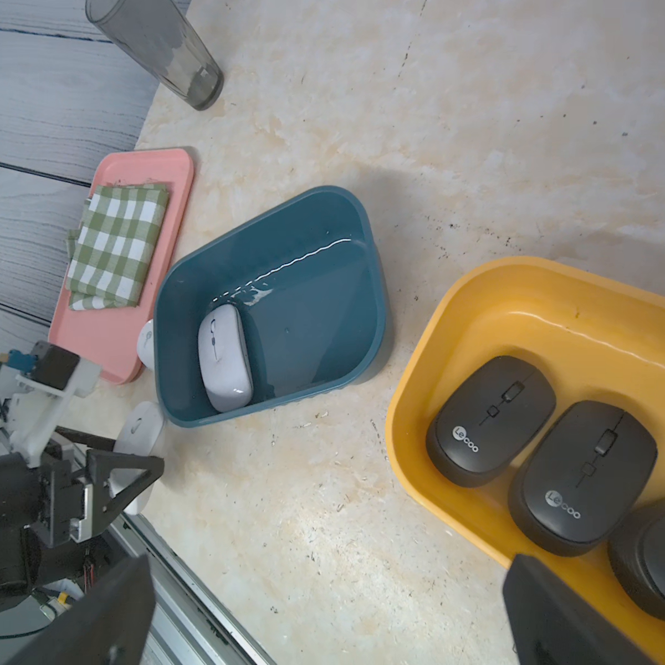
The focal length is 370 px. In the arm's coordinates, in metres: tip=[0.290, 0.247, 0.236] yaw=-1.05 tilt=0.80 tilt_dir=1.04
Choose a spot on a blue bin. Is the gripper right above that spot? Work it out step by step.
Blue bin: at (292, 266)
Going straight down, the gripper lands at: (460, 479)
Gap right in the picture ≈ -0.160 m
Gap up in the picture ≈ 0.186 m
Picture right, in the arm's axes = (cos(yaw), sin(yaw)) = (cos(-1.05), sin(-1.05)) = (0.498, -0.867)
Picture up, in the arm's axes = (-sin(yaw), cos(yaw)) = (0.867, 0.498)
Move = gap right × picture right + gap up × picture up = -0.160 × (0.498, -0.867) + 0.186 × (0.867, 0.498) = (0.082, 0.231) m
Target = tip + move = (0.290, 0.247) + (0.082, 0.231) = (0.372, 0.478) m
Distance to move = √(0.082² + 0.231²) = 0.245 m
Lined up (within 0.02 m)? 0.245 ≥ 0.02, so no
